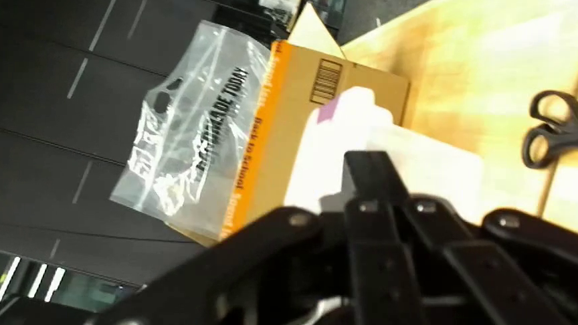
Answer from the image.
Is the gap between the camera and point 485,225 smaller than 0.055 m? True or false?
false
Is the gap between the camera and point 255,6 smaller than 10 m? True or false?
true
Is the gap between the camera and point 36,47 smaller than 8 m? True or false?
true
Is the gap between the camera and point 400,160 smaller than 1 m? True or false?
true
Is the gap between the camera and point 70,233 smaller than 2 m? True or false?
false
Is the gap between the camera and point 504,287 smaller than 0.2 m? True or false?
true
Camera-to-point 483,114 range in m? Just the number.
0.577
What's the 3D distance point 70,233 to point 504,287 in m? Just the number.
5.491
